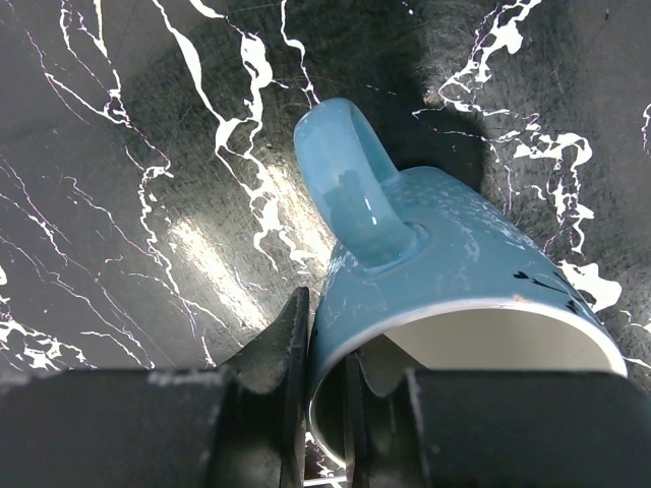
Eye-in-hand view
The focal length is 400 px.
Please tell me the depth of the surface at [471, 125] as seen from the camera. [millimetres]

167 mm

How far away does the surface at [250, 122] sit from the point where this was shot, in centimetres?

17.8 cm

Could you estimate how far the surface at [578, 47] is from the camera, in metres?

0.148 m

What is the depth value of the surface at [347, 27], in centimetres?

15.4 cm

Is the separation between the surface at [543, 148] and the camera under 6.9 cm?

no

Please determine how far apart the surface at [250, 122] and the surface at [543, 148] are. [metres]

0.127 m

